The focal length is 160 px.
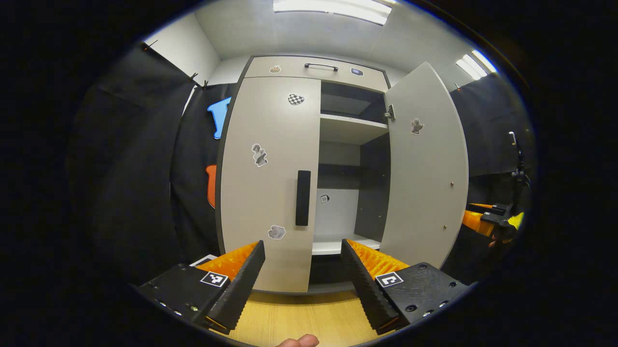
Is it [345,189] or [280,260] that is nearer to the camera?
[280,260]

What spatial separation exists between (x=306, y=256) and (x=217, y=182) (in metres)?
0.326

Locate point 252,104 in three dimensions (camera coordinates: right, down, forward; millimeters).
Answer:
(-155, -224, 368)

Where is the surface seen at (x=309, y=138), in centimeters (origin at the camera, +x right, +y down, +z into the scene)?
(0.4, -10.8, 38.3)

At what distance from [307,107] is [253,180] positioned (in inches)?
10.36

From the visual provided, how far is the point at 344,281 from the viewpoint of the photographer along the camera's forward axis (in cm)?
52.8

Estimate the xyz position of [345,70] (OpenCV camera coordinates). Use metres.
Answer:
(0.131, -0.422, 0.411)

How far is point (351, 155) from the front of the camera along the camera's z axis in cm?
70.3

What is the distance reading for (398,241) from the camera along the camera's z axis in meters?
0.338

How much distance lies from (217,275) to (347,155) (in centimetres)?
70.5

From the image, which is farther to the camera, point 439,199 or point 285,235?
point 285,235

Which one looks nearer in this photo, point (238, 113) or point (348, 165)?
point (238, 113)

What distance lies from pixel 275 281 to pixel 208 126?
3.235ft

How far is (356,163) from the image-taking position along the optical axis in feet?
2.313

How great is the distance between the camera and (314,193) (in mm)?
378

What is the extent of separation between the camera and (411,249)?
10.94 inches

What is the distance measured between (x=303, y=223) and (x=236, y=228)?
182mm

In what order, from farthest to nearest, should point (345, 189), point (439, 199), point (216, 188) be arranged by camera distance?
1. point (345, 189)
2. point (216, 188)
3. point (439, 199)

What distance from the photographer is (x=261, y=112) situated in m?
0.371

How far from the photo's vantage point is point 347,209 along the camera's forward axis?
2.294ft

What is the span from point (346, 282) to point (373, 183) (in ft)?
1.687

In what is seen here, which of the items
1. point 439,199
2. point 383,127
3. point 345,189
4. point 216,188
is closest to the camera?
point 439,199

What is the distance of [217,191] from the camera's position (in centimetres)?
34.8
